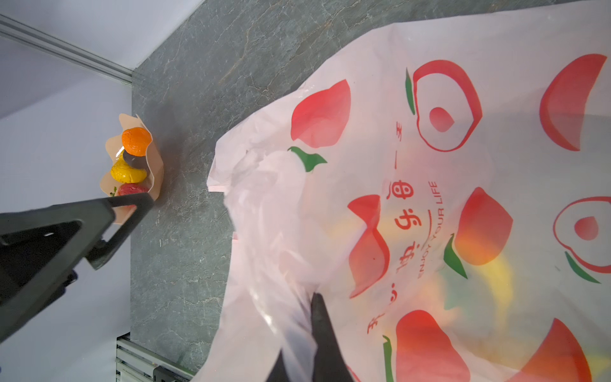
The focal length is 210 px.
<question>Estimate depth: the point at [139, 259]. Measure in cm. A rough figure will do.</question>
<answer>54</answer>
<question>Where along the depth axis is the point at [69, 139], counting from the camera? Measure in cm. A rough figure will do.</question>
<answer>55</answer>
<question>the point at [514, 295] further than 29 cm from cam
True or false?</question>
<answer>False.</answer>
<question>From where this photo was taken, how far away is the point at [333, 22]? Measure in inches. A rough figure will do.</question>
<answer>11</answer>
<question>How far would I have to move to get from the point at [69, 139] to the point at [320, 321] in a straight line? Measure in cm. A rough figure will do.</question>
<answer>80</answer>
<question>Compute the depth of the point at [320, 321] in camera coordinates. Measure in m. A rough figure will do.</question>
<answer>0.07</answer>
